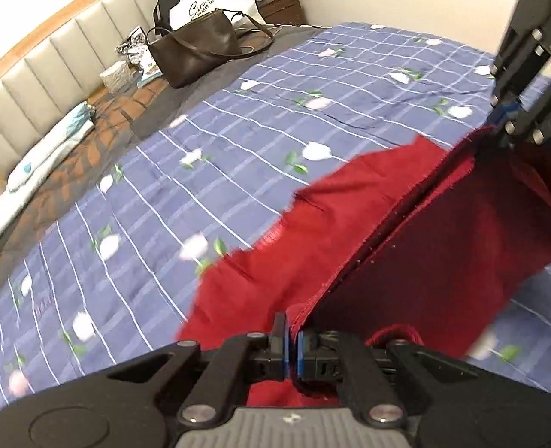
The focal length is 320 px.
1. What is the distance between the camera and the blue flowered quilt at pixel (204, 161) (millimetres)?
573 mm.
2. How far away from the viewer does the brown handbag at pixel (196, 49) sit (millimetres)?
915 mm.
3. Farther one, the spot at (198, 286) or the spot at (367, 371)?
The spot at (198, 286).
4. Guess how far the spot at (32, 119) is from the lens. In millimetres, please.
1165 mm.
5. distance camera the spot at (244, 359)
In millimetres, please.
86 mm.
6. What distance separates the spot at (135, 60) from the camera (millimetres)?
1301 mm.
